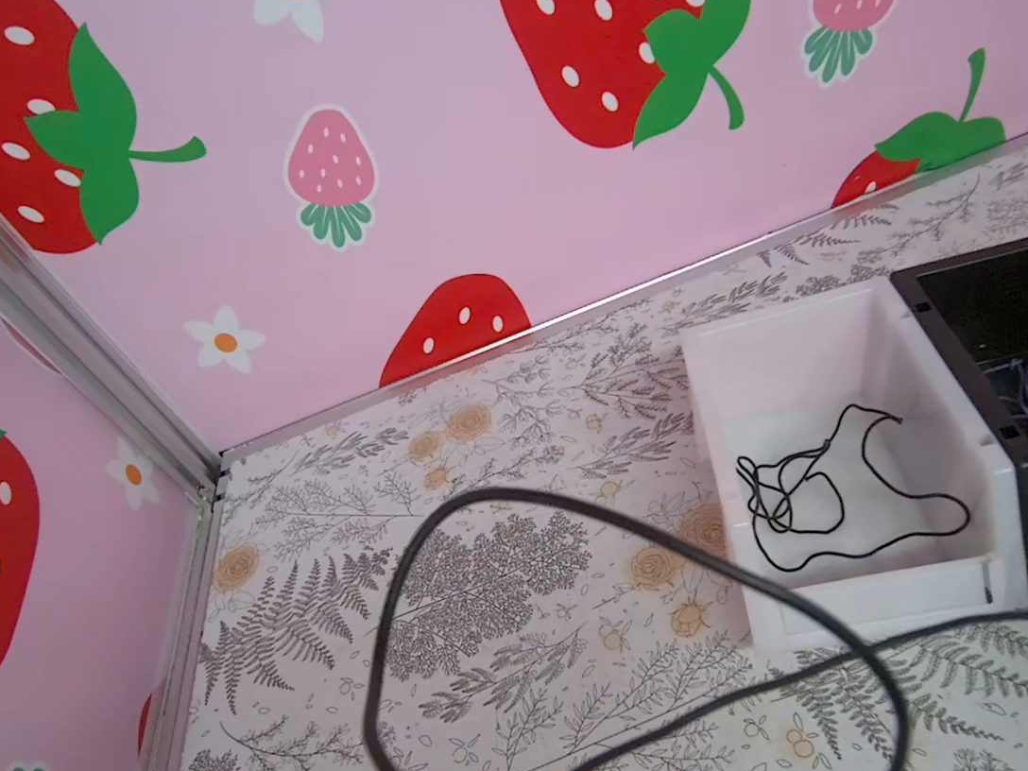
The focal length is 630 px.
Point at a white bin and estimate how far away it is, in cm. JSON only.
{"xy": [779, 365], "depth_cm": 40.5}
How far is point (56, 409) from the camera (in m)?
0.49
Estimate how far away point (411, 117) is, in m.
0.47
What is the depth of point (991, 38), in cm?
48.3
